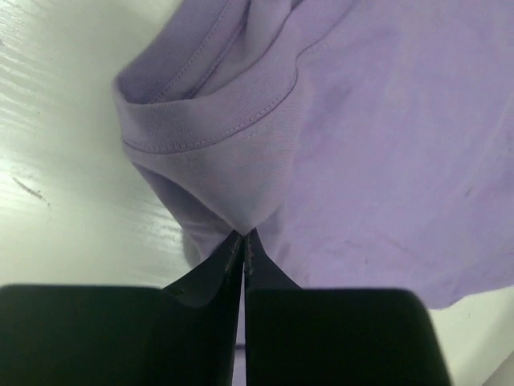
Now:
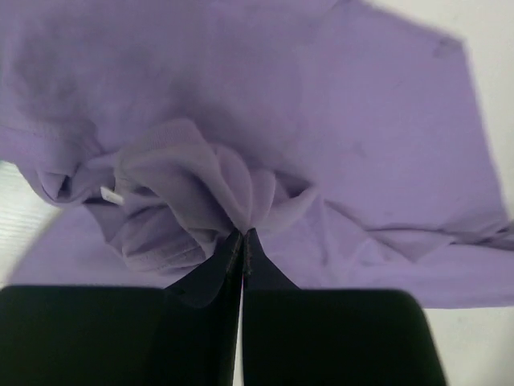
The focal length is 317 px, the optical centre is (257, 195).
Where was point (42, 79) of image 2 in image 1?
out of view
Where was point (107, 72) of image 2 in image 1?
out of view
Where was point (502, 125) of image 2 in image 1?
out of view
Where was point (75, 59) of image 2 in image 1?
out of view
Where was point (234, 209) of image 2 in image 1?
moved
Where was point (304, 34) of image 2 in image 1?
out of view
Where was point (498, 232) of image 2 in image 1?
out of view
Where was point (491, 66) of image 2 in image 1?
out of view
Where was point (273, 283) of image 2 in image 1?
on the gripper
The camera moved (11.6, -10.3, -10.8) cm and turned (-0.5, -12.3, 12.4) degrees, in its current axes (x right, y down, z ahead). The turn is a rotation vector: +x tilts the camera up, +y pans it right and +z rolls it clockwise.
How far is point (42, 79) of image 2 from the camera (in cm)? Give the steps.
In image 1: out of view, so can't triangulate
Estimated depth ≈ 19.5 cm
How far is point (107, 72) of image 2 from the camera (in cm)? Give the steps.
In image 1: out of view, so can't triangulate
Estimated depth ≈ 20.9 cm
